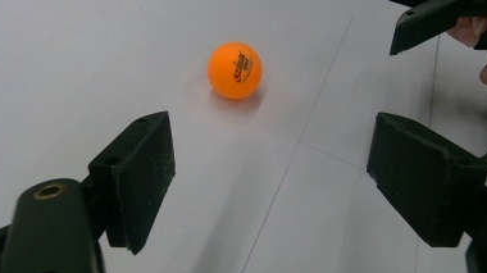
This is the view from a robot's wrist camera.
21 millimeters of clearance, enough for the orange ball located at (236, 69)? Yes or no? no
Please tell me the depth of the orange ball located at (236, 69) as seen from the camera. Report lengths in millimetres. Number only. 185
